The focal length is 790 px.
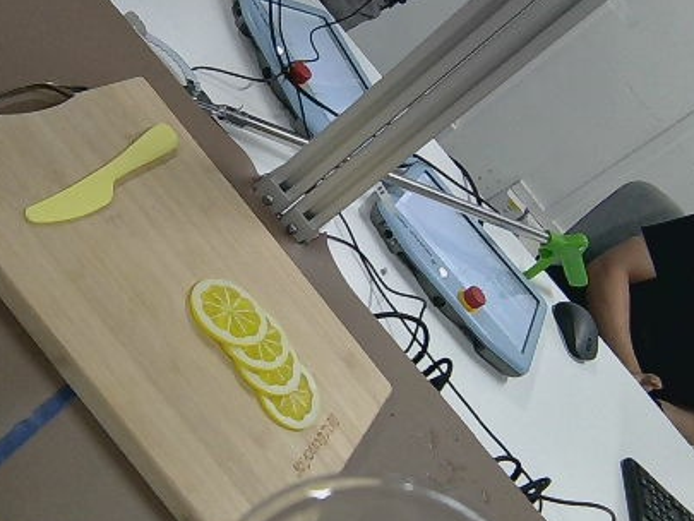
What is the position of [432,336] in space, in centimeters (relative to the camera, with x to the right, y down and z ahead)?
(10.5, 9.4, 98.9)

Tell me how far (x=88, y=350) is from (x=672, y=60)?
225.4 centimetres

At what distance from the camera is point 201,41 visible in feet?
3.216

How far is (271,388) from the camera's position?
21.08 inches

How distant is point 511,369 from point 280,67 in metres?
0.495

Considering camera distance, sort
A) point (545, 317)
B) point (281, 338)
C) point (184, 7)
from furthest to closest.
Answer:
1. point (545, 317)
2. point (184, 7)
3. point (281, 338)

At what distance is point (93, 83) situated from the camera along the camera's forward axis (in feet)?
2.011

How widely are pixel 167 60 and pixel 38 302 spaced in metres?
0.513

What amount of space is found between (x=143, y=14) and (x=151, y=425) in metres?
0.614

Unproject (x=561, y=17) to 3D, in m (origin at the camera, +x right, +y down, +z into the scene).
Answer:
(0.146, -0.166, 0.549)

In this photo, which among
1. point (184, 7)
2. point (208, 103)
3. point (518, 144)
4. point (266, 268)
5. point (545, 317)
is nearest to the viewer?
point (266, 268)

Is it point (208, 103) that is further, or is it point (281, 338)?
point (208, 103)

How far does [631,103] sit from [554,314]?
1335mm

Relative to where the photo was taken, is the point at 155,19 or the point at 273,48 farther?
the point at 273,48

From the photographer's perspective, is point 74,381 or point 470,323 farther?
point 470,323

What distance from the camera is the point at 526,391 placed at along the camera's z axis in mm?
1093

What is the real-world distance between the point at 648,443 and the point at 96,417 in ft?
3.508

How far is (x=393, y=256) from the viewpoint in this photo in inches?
40.21

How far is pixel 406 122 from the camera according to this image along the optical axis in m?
0.609

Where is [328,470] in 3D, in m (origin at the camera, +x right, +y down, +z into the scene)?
(-0.013, 0.143, 0.545)

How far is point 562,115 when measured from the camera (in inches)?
98.04

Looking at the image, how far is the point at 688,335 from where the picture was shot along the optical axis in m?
1.690

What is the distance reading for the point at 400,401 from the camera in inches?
26.79
